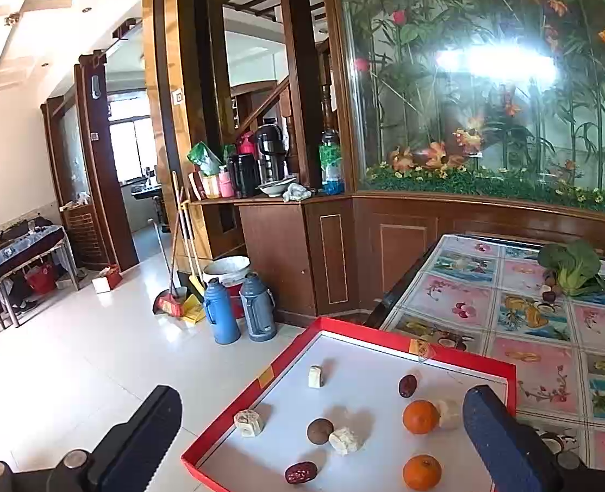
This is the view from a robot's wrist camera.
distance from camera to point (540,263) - 523 mm.
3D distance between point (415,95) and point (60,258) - 3726 mm.
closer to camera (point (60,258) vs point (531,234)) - Point (531,234).
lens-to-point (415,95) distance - 1356 mm.
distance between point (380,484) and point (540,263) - 524 mm.
